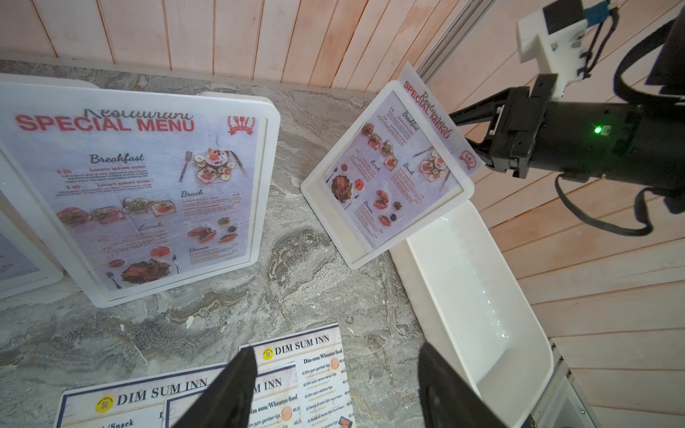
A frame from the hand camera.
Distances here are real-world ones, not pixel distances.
1. Give me the direct distance from pixel column 472, row 357 to pixel column 245, row 301. Reply in plain English.
Best guess: 0.417 meters.
2. Which is the more faraway one, pixel column 370, row 256 or pixel column 576, row 26? Reply in plain English.
Pixel column 370, row 256, it's more distant.
3. What is the distance between pixel column 370, row 256 and pixel column 335, row 330, measured point to point? Reply in plain English.
Looks like 0.114 meters.
4. How far away from the viewer does pixel column 335, row 330 sit? Reply in plain English.
Depth: 0.351 meters.
5. What's the range from the camera to pixel column 245, row 301? Reply in plain English.
Estimated at 0.314 meters.
6. camera distance: pixel column 472, row 357 less than pixel column 252, row 105? (Y/N)
N.
7. Any idea how far pixel column 576, row 26 is from pixel column 373, row 285? Reply in plain English.
They're about 0.362 meters apart.
